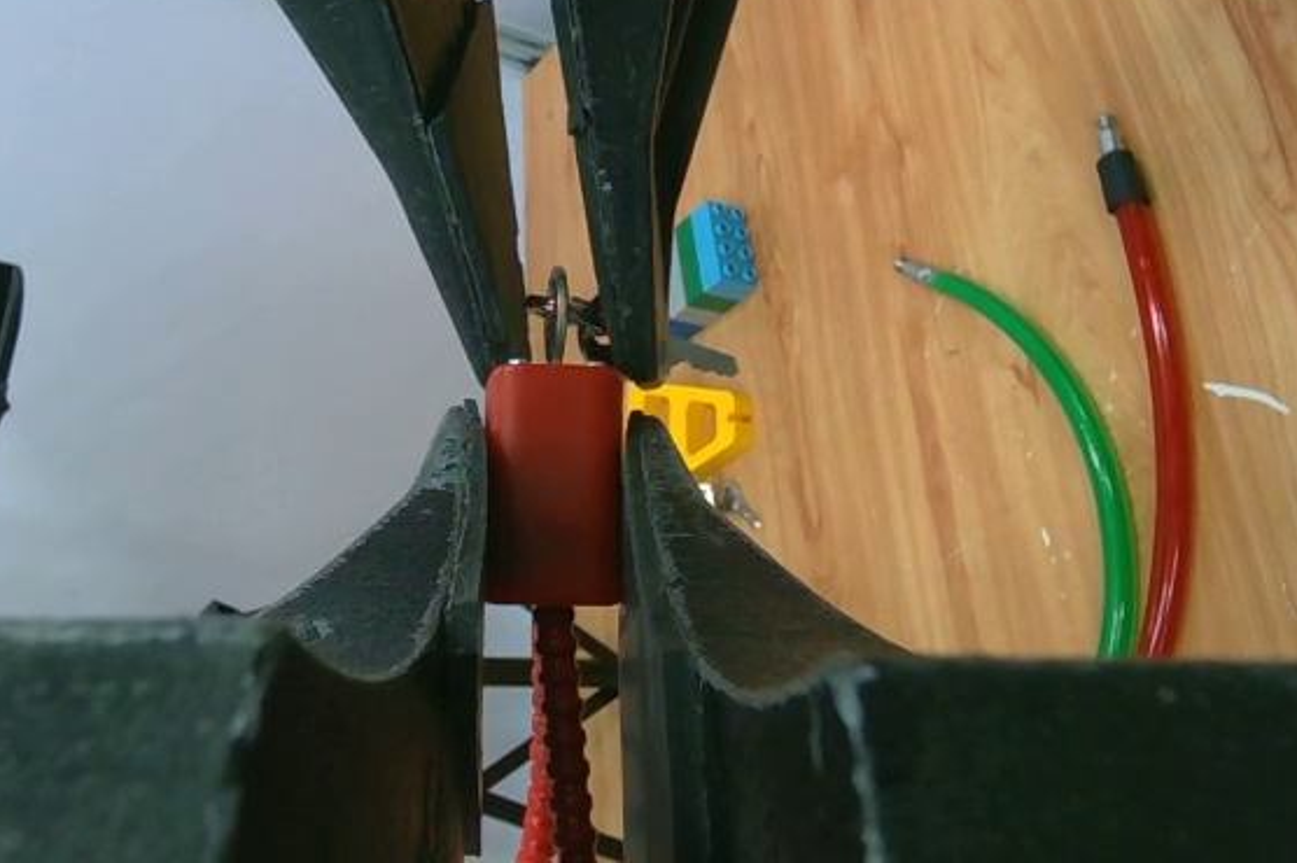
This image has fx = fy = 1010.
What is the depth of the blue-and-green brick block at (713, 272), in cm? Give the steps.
Actual size: about 8.3 cm
Opposite edges: (711, 322), (718, 201)
Size in the image = sqrt((718 - 711)^2 + (322 - 201)^2) = 121 px
Depth = focal length * actual size / size in the image = 1010 * 8.3 / 121 = 69.3 cm
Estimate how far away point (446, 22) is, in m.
0.140
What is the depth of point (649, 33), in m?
0.121
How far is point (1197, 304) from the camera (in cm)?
41.5
